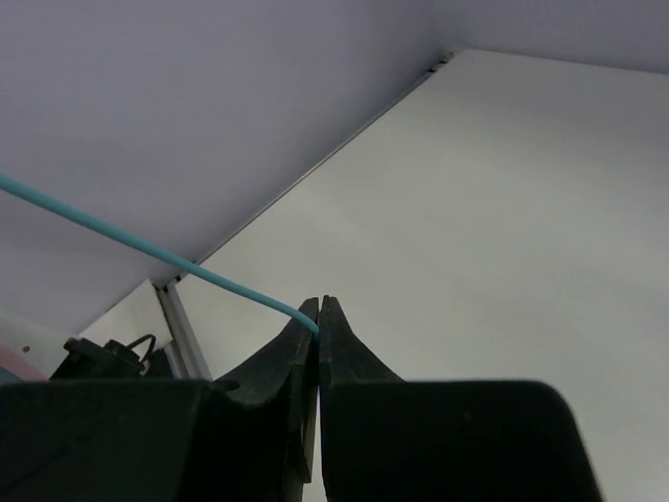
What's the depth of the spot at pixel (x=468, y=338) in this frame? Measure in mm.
414 mm.

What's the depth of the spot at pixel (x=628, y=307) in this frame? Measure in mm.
365 mm.

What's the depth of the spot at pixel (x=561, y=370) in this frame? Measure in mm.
357 mm.

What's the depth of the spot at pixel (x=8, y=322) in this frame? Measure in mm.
415 mm.

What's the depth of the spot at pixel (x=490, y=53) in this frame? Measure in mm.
734 mm.

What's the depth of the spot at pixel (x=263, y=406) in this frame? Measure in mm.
42 mm.

